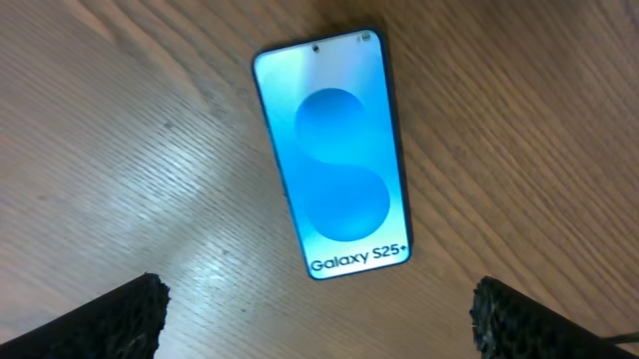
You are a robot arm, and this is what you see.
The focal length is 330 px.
1. The phone located at <322, 76> within 0.2 m of the fingers' ends? Write 1 for yes and 0 for no.
1
